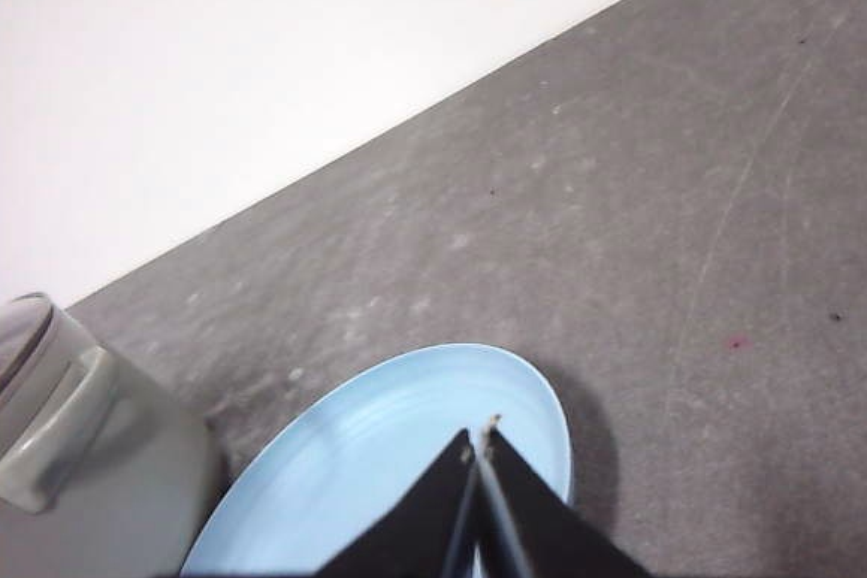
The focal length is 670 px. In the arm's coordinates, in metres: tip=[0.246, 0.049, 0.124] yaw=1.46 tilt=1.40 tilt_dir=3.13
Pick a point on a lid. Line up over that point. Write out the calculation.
Lid: at (9, 321)
Spot straight below the gripper: below the image
Gap right in the image: about -0.283 m
Gap up in the image: about 0.217 m
Image right, in the arm's axes = (cos(yaw), sin(yaw)) = (cos(1.46), sin(1.46)) = (0.111, 0.994)
Image up, in the arm's axes = (-sin(yaw), cos(yaw)) = (-0.994, 0.111)
Move = gap right * image right + gap up * image up = -0.283 * (0.111, 0.994) + 0.217 * (-0.994, 0.111) = (-0.247, -0.257) m
New position = tip + move = (0.246, 0.049) + (-0.247, -0.257) = (-0.001, -0.208) m
Length of the move = sqrt((-0.247)^2 + (-0.257)^2) = 0.356 m
Lined up already (within 0.02 m)? 0.356 >= 0.02, so no
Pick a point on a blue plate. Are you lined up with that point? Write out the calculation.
Blue plate: at (355, 451)
Spot straight below the gripper: below the image
Gap right in the image: about -0.130 m
Gap up in the image: about 0.161 m
Image right, in the arm's axes = (cos(yaw), sin(yaw)) = (cos(1.46), sin(1.46)) = (0.111, 0.994)
Image up, in the arm's axes = (-sin(yaw), cos(yaw)) = (-0.994, 0.111)
Move = gap right * image right + gap up * image up = -0.130 * (0.111, 0.994) + 0.161 * (-0.994, 0.111) = (-0.174, -0.111) m
New position = tip + move = (0.246, 0.049) + (-0.174, -0.111) = (0.072, -0.062) m
Length of the move = sqrt((-0.174)^2 + (-0.111)^2) = 0.206 m
Lined up (within 0.02 m)? 0.206 >= 0.02, so no
